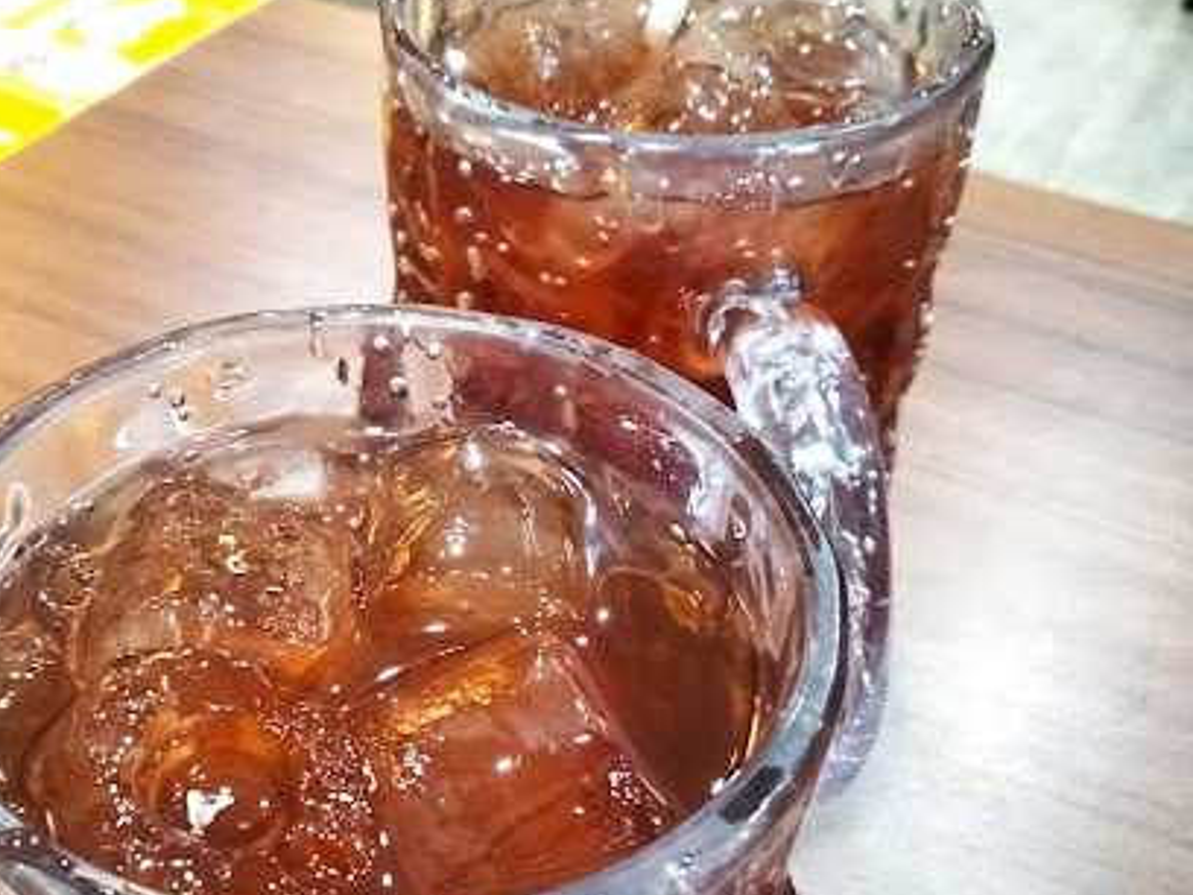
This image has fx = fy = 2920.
From the viewpoint of this photo, the ice cube located at x=217, y=791 is 30.8 cm away.
The spot at x=571, y=799 lies at a distance from the brown beverage located at x=364, y=797 of about 2.2 cm.
In camera coordinates, the brown beverage located at x=364, y=797 has a depth of 30.9 cm.
The camera is separated from the spot at x=647, y=542 by 33.3 cm.
The spot at x=317, y=475 is at a depth of 35.5 cm.
